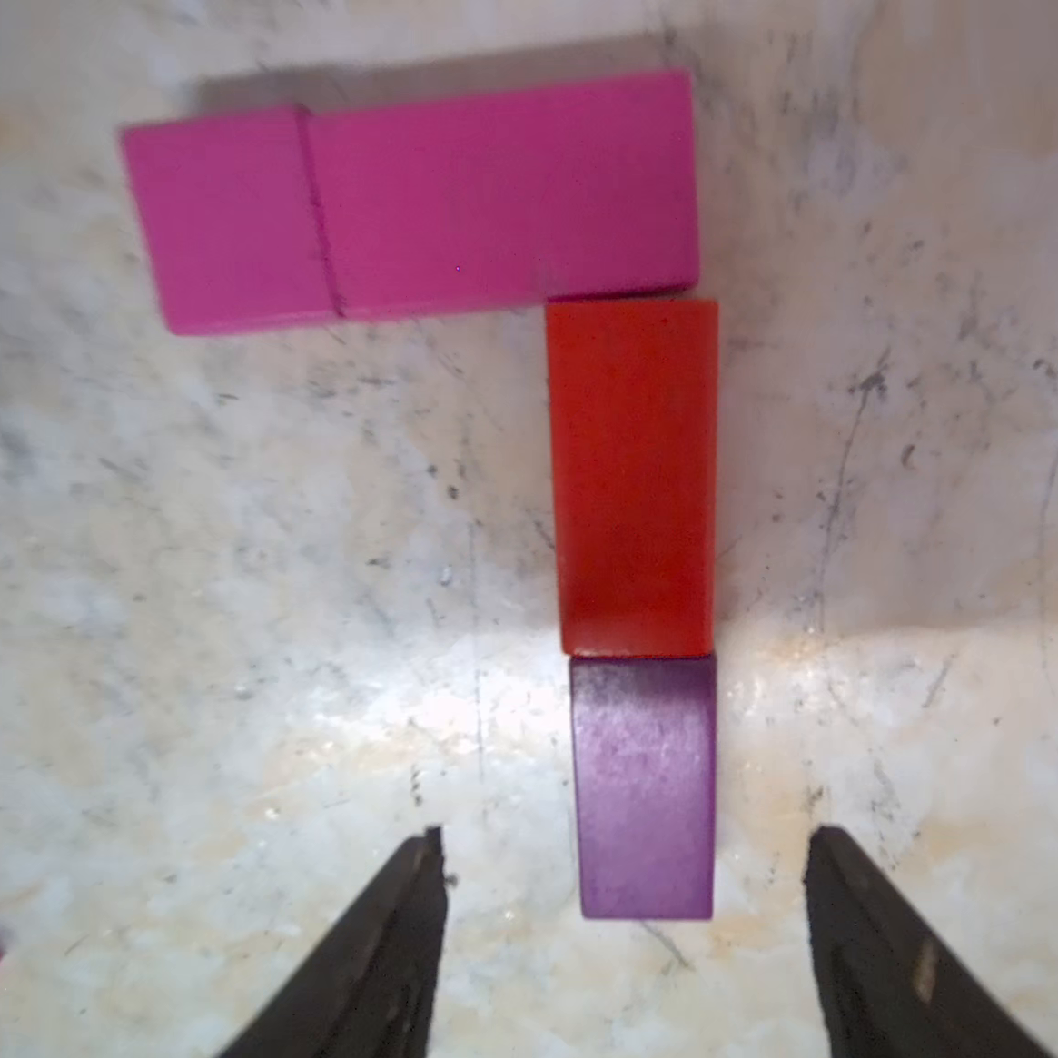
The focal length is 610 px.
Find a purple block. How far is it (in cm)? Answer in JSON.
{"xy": [639, 701], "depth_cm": 12.2}
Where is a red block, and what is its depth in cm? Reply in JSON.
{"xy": [633, 353], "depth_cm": 10.5}
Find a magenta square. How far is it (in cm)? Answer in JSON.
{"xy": [215, 172], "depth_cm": 10.0}
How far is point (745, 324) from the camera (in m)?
0.12
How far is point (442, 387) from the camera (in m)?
0.12
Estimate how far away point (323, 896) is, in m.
0.15
